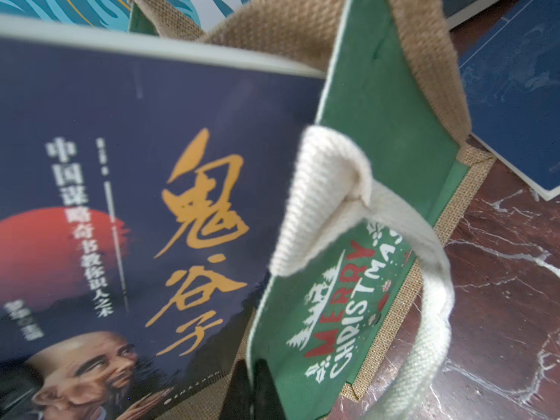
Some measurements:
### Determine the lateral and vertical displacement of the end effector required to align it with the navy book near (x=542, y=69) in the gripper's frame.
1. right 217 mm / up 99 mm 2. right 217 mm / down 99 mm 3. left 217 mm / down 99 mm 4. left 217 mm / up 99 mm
1. right 217 mm / up 99 mm

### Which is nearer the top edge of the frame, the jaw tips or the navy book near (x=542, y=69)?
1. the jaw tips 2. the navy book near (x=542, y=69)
2. the navy book near (x=542, y=69)

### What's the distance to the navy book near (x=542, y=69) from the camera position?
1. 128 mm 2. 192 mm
2. 192 mm

